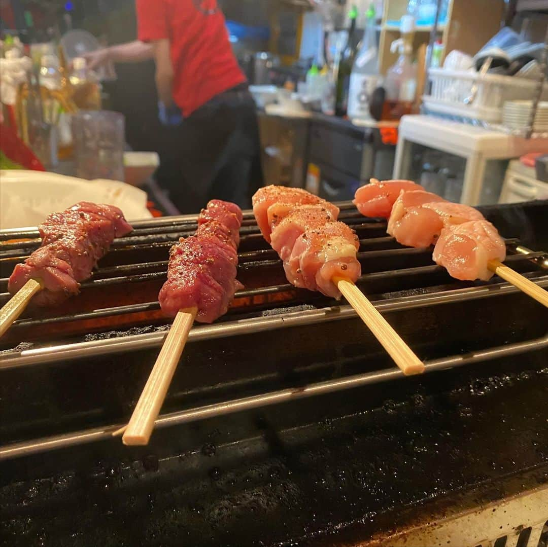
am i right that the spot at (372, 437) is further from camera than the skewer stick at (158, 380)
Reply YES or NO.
YES
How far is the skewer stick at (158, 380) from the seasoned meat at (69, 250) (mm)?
about 114 mm
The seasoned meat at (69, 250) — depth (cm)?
about 34.0 cm
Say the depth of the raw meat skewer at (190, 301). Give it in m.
about 0.304 m
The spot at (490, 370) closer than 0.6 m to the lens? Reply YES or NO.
YES
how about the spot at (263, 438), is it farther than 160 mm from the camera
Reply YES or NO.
YES
